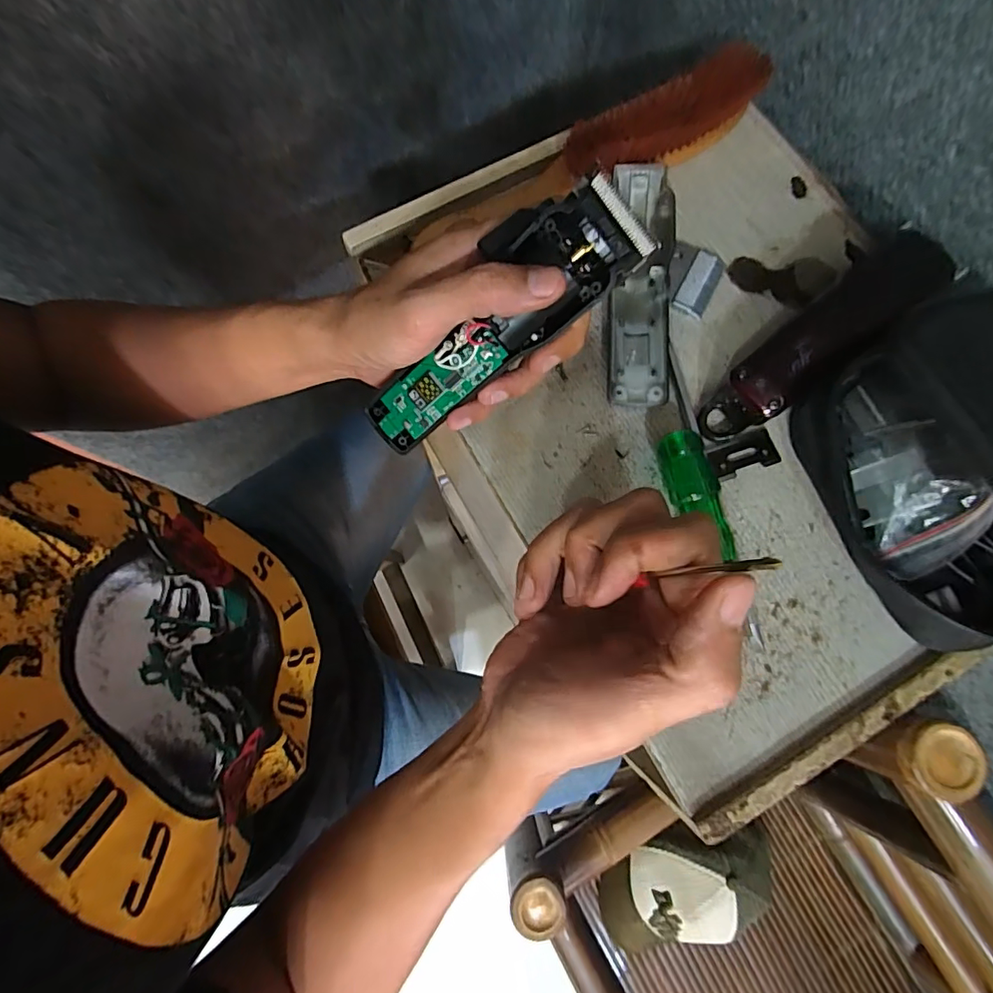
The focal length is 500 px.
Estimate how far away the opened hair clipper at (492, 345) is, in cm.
25.2
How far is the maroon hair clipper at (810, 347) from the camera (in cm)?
27.7
